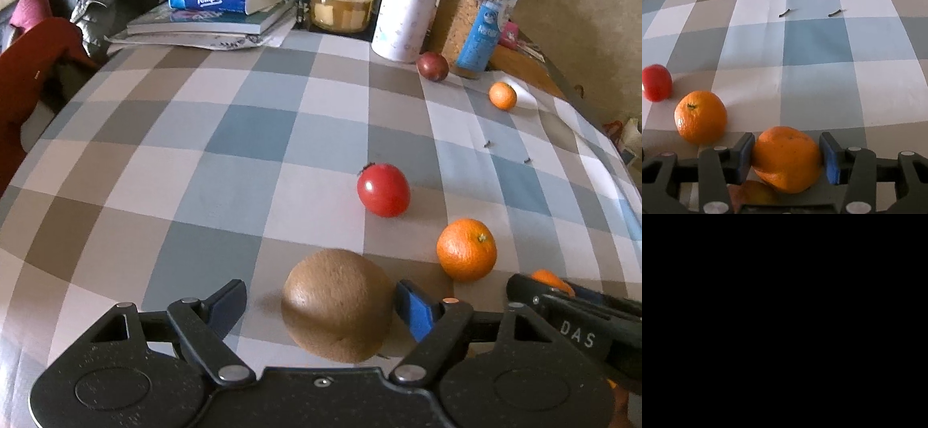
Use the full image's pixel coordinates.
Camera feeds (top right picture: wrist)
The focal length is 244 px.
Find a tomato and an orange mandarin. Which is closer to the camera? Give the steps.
Tomato: pixel (654, 82), depth ≈ 19.8 cm
Orange mandarin: pixel (786, 158), depth ≈ 11.5 cm
Compare the depths: 11.5 < 19.8
Closer to the camera: orange mandarin
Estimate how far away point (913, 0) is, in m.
0.267
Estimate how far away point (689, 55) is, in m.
0.249
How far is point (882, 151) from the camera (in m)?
0.163
